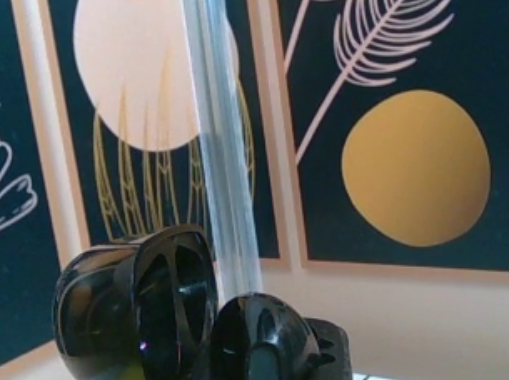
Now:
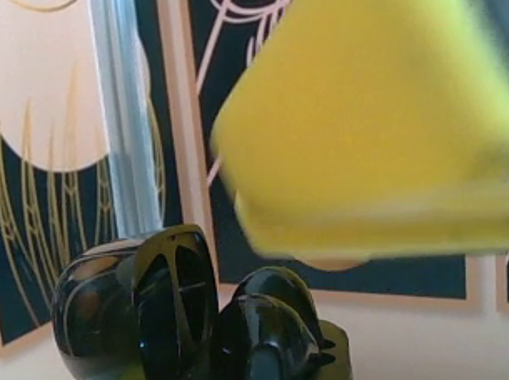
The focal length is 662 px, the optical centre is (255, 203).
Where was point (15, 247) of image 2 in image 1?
[113, 222]
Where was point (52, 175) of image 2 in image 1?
[147, 154]
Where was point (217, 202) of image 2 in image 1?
[307, 179]
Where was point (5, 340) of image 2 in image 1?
hidden
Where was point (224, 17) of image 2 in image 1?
out of view
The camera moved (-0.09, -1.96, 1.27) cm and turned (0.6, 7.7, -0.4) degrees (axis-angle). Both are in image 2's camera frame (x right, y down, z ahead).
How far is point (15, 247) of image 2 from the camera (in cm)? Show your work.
Same point in image 1: (113, 222)
Lens distortion: small
Corrected for the turn = (113, 222) rotated by (-0.6, -7.7, 0.4) degrees = (16, 228)
Shift in y = 228 - 247 = -19 px
Pixels from centre = 228 - 203 = 25 px
Depth = (focal length · move down - pixels from centre · move ahead) / shift = (662 · (-1.96) - 25 · 1.27) / (-19) = (-1297.52 - 31.75) / (-19) = -1329.27 / (-19) = 70.0 cm
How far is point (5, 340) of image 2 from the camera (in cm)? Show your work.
Same point in image 1: hidden, so can't triangulate
Estimated depth ≈ 69.1 cm
